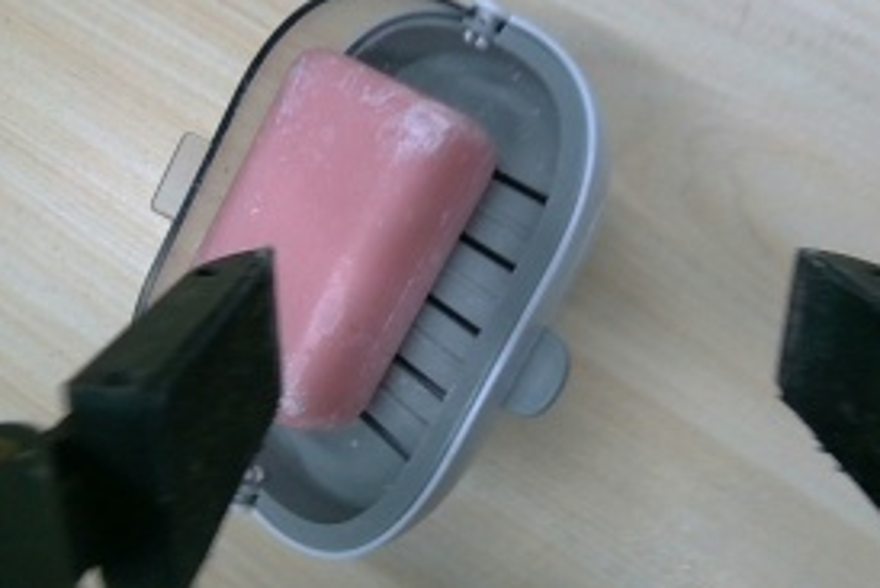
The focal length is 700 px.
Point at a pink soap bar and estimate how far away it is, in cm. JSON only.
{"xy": [370, 162], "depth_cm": 15.4}
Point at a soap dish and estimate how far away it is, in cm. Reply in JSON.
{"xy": [342, 486], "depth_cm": 17.5}
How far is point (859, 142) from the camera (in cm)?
18.4
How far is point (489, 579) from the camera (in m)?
0.21
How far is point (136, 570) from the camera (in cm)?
6.6
